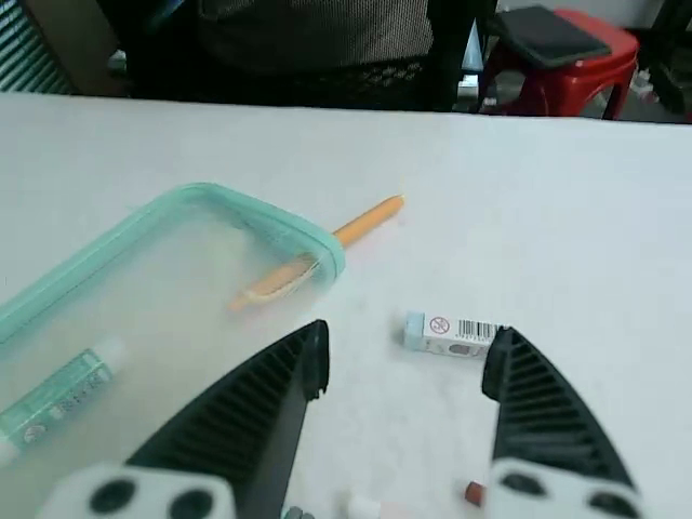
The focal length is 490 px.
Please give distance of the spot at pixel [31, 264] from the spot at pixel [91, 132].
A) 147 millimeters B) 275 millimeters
A
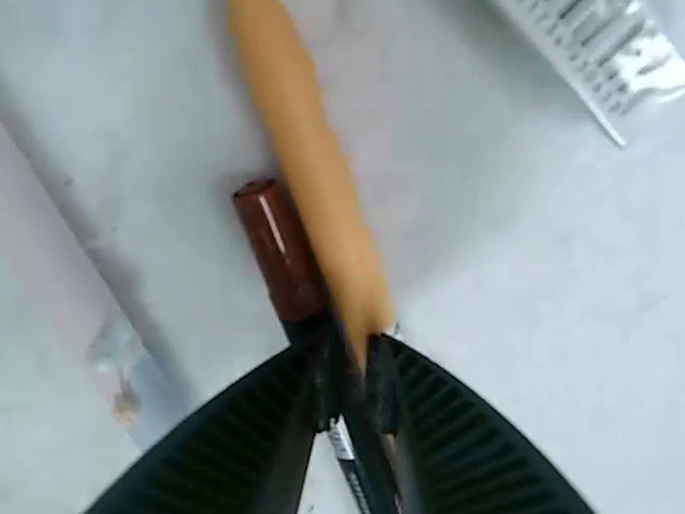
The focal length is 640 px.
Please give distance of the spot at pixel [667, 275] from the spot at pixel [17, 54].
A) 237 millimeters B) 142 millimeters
B
